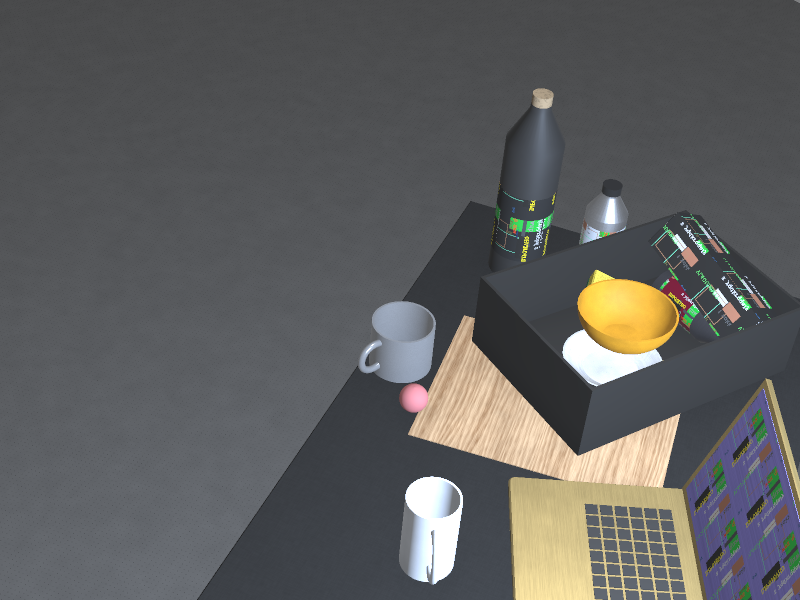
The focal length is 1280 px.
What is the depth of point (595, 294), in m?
1.81
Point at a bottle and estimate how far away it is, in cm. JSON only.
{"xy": [527, 185], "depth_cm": 188.6}
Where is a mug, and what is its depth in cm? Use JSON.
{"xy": [400, 354], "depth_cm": 177.0}
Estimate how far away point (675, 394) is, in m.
1.76
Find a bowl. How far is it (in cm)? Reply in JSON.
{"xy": [627, 316], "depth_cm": 182.4}
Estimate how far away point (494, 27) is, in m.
4.56
